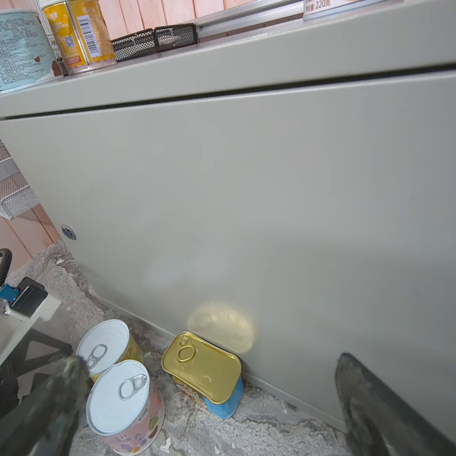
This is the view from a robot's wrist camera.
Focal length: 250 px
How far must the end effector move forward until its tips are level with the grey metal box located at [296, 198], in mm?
81 mm
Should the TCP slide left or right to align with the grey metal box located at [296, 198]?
right
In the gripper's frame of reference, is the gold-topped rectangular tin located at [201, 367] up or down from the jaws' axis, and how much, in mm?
201 mm down
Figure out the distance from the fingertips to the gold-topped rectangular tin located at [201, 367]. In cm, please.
24.7 cm
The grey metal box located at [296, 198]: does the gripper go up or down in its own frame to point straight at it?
up
